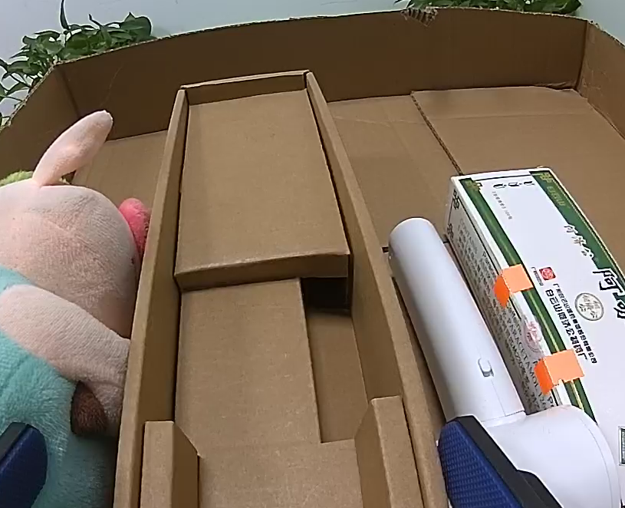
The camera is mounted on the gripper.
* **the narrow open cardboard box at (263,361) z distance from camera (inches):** 5
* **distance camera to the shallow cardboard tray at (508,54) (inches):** 13
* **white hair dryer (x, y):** (462,338)
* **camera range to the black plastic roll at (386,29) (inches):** no black plastic roll in view
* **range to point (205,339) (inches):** 6
